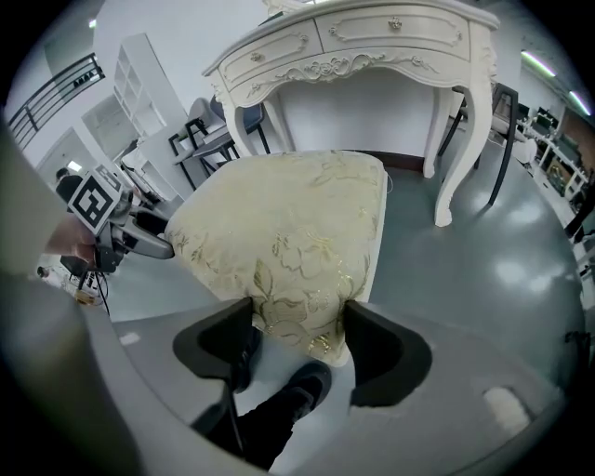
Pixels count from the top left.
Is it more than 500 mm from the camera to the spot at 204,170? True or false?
true

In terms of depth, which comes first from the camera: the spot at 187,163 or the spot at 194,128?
the spot at 194,128

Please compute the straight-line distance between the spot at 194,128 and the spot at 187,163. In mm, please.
484 mm

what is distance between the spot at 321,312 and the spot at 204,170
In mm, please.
1199 mm

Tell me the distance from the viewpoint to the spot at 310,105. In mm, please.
667 mm

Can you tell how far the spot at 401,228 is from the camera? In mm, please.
525 mm

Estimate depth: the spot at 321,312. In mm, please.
82 mm

